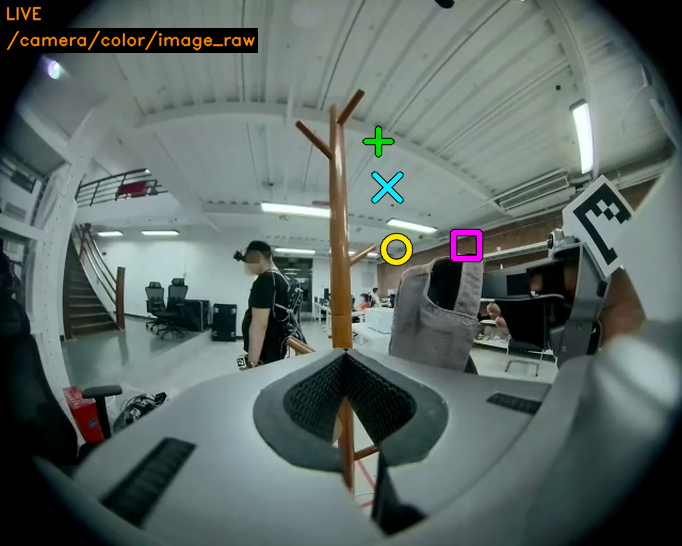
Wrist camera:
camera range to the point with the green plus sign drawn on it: 128 centimeters
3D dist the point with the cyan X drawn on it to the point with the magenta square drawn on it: 265 centimeters
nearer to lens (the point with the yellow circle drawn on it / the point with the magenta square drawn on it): the point with the magenta square drawn on it
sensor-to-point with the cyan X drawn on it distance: 235 centimeters
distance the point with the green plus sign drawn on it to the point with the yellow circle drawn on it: 417 centimeters
